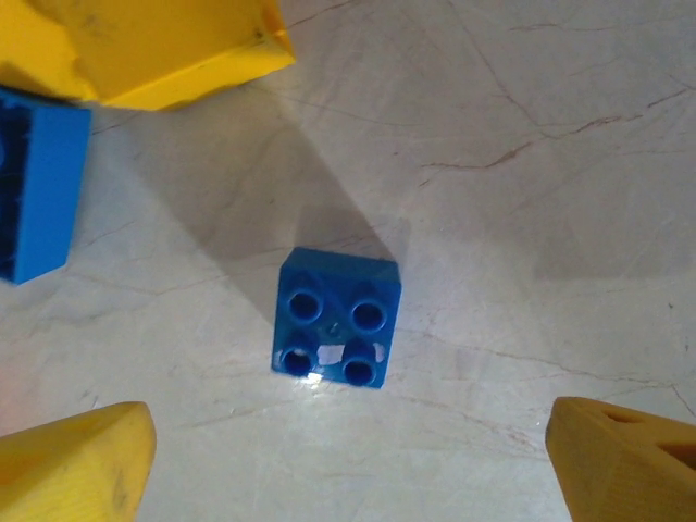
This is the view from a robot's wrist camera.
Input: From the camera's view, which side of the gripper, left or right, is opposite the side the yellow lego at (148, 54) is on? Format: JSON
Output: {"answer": "right"}
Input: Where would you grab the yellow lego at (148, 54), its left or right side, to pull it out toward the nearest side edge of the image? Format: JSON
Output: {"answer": "left"}
